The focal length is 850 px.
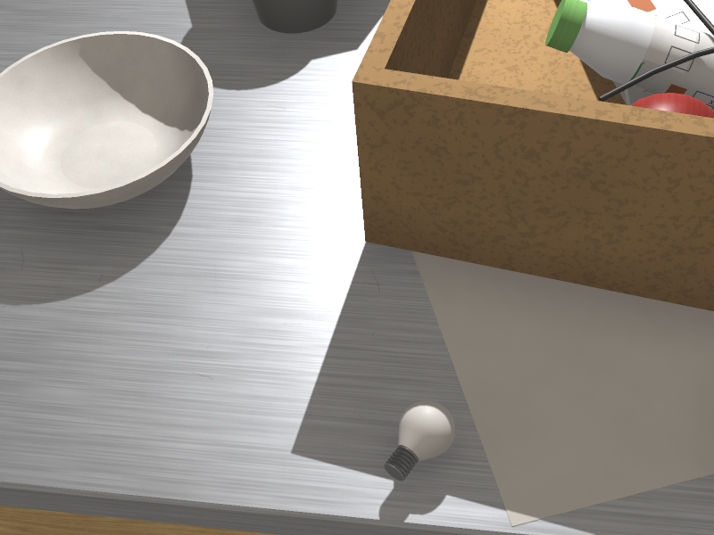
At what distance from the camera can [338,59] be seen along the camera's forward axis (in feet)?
2.003

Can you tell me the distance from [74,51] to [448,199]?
291 mm

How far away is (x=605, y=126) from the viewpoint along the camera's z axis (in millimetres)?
382

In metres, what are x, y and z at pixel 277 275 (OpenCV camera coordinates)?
(-0.046, 0.004, 0.490)

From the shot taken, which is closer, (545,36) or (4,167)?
(4,167)

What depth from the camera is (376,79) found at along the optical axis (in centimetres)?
40.7

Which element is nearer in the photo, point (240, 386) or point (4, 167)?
point (240, 386)

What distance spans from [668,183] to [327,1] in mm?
321

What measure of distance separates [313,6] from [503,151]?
0.263 m

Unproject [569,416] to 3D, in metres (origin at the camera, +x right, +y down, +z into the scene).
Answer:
(0.106, 0.075, 0.422)

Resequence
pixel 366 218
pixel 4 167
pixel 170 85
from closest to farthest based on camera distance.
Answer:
pixel 366 218 < pixel 4 167 < pixel 170 85

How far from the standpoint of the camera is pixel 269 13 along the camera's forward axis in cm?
62.2

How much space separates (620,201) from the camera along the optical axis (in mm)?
415

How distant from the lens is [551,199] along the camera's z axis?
42.8 cm

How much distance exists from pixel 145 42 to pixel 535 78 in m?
0.266

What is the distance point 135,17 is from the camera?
0.658 metres

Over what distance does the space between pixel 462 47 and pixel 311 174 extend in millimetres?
157

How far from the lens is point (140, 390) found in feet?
1.469

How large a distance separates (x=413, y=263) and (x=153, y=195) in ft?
0.570

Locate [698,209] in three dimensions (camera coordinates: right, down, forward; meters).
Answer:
(0.163, -0.027, 0.404)

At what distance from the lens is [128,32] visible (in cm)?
57.2

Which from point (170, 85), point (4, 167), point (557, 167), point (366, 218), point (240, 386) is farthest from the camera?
point (170, 85)

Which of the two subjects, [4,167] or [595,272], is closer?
[595,272]
